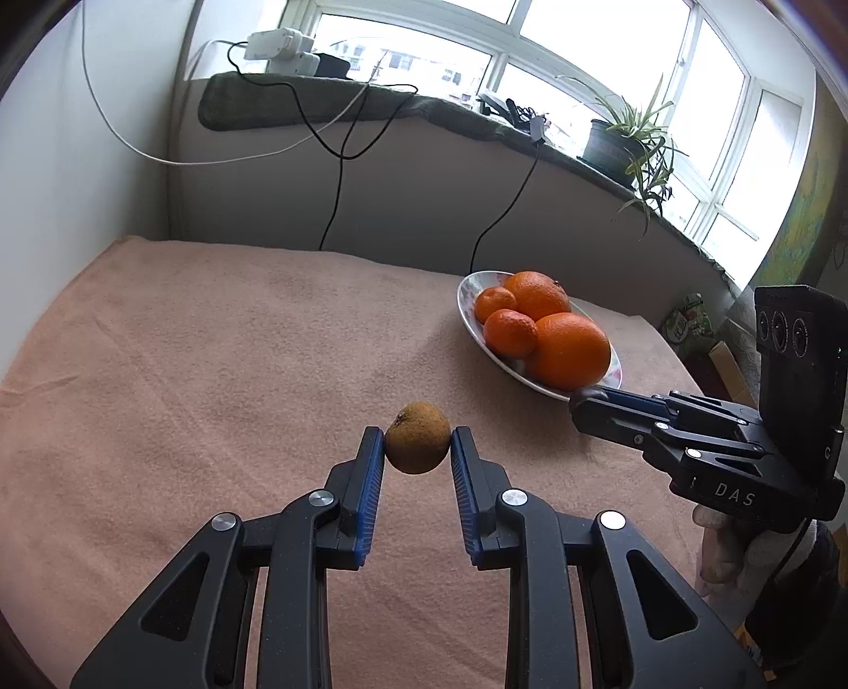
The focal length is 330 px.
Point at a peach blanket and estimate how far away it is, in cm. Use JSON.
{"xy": [211, 371], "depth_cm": 18.7}
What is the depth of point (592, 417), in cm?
15.2
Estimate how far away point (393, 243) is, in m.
0.480
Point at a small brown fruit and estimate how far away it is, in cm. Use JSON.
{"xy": [418, 436], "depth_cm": 11.5}
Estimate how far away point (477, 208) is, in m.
0.463
